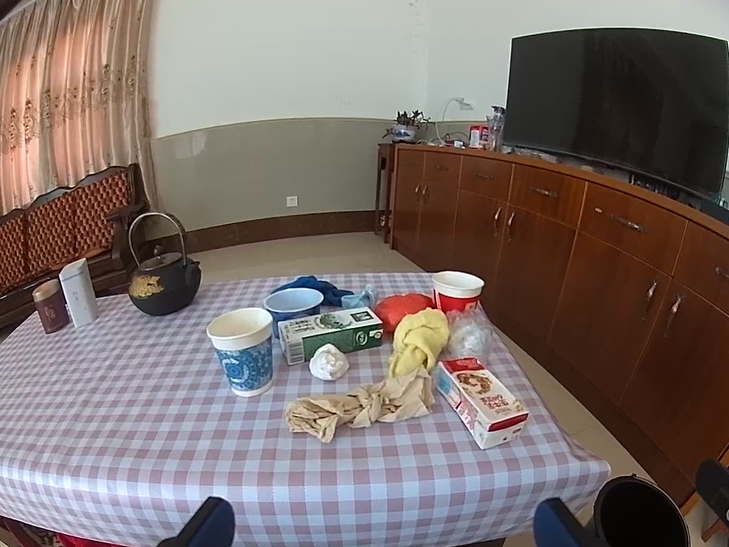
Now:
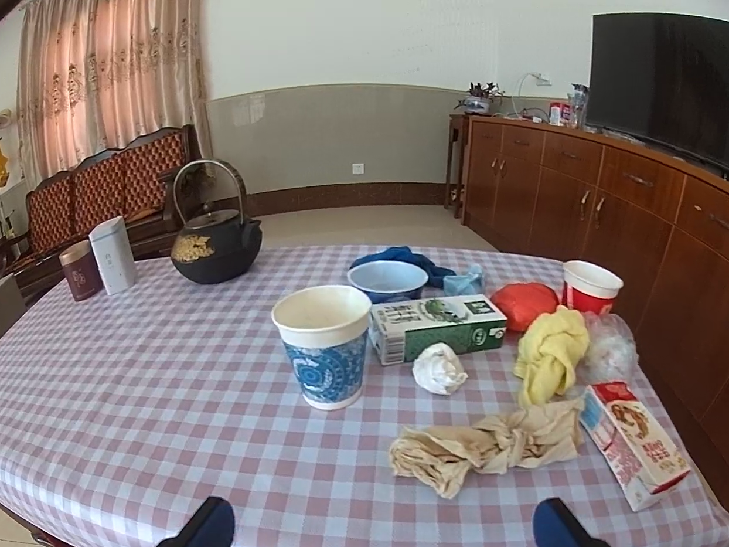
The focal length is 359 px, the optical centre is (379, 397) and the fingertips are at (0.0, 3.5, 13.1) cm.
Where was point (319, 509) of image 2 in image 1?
[241, 456]
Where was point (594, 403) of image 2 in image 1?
[444, 373]
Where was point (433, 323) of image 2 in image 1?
[323, 331]
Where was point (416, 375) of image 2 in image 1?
[311, 368]
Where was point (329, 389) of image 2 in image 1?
[247, 380]
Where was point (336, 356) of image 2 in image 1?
[250, 354]
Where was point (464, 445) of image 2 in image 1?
[332, 403]
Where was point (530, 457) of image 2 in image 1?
[388, 413]
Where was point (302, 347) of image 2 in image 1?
[227, 350]
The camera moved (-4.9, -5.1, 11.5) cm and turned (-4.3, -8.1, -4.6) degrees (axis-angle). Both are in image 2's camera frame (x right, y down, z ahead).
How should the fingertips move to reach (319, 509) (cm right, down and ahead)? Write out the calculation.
Same point in image 1: (241, 456)
Lens distortion: small
Without the rotation = (241, 456) rotated by (4.3, 8.1, 4.6) degrees = (294, 418)
Disparity in y = 418 - 509 = -91 px
Pixels from centre = 418 - 397 = 21 px
Depth = (focal length × move down - pixels from centre × move ahead) / disparity = (359 × (-5.1) - 21 × 11.5) / (-91) = (-1830.9 - 241.5) / (-91) = -2072.4 / (-91) = 22.8 cm
Right of the camera ≈ -4.0 cm
Down from the camera ≈ 7.4 cm
Offset = (right, down, depth) - fingertips = (-4.0, 7.4, 22.8) - (0.0, 3.5, 13.1) = (-4.0, 3.9, 9.7) cm
Between the fingers? no
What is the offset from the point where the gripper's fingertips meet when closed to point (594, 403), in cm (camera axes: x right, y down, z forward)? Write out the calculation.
Same point in image 1: (444, 373)
Lens distortion: too large to triangulate
Estimated depth ≈ 25.7 cm
Right of the camera ≈ 17.7 cm
Down from the camera ≈ 0.5 cm
Offset = (right, down, depth) - fingertips = (17.7, 0.5, 25.7) - (0.0, 3.5, 13.1) = (17.7, -3.0, 12.6) cm
Between the fingers? no
